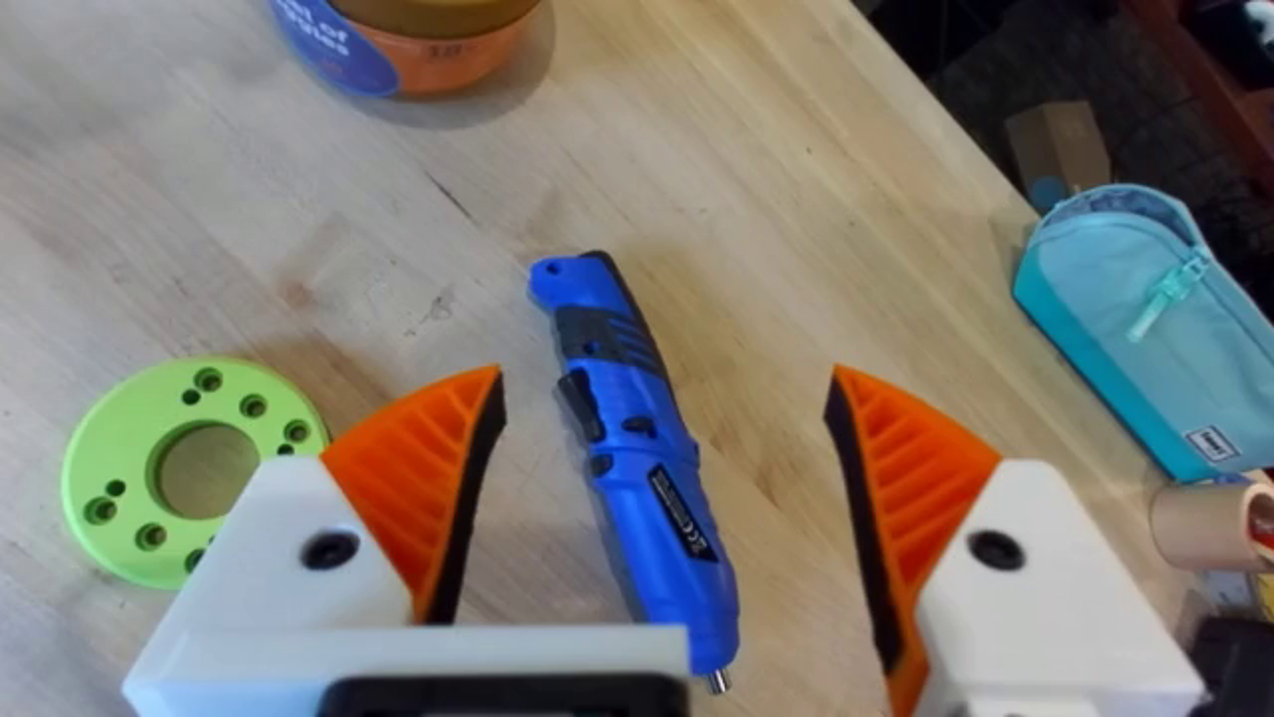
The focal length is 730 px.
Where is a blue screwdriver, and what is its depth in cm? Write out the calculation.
Pixel: (637, 469)
Endpoints: (580, 255), (704, 677)
Size in pixels = sqrt((704 - 580)^2 + (677 - 255)^2) = 440 px
True size ≈ 20.4 cm
Distance = focal length * true size / size in pixels = 730 * 20.4 / 440 = 33.8 cm
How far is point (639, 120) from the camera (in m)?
0.407
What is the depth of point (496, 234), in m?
0.363
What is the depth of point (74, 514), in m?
0.260
